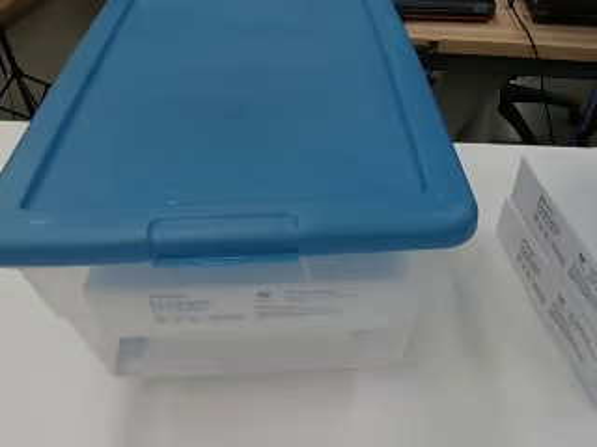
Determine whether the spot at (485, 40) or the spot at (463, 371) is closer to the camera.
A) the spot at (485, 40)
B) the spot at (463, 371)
B) the spot at (463, 371)
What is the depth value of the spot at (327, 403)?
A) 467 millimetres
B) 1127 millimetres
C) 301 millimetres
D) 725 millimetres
A) 467 millimetres
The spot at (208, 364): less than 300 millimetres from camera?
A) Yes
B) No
B) No
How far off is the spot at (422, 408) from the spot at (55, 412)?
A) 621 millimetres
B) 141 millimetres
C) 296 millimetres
C) 296 millimetres
